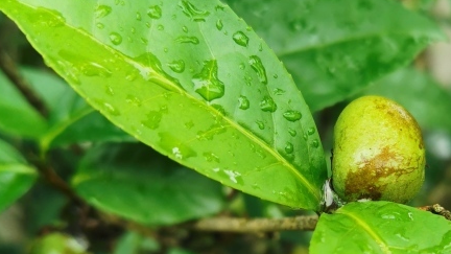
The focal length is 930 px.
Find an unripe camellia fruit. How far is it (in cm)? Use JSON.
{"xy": [378, 152], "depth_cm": 17.5}
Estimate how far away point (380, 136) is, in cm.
17.6
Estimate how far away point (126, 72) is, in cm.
16.5
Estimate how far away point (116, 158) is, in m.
0.230
